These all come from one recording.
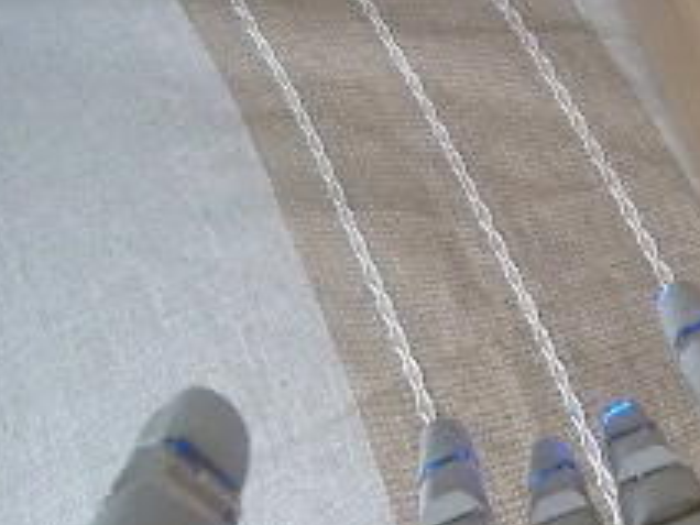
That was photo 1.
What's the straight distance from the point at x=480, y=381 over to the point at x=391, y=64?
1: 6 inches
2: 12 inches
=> 2
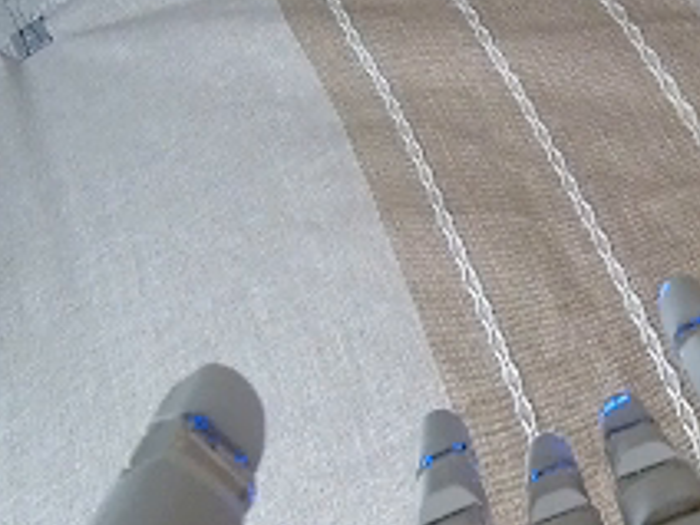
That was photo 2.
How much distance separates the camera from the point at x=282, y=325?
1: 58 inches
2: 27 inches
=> 2
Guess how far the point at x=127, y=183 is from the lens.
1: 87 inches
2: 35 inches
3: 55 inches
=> 2
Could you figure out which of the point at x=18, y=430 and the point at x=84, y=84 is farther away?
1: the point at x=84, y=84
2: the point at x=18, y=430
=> 1
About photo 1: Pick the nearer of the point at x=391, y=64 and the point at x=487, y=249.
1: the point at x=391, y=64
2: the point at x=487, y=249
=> 2
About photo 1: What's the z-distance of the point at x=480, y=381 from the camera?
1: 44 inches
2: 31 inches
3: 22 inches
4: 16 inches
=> 3
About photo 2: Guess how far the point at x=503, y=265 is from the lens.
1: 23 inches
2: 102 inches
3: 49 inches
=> 1
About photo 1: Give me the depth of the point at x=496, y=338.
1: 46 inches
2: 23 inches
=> 2
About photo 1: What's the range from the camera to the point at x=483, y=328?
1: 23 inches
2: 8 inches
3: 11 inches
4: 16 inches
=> 1
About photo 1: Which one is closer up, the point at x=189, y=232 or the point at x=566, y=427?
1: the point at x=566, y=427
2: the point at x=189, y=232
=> 1
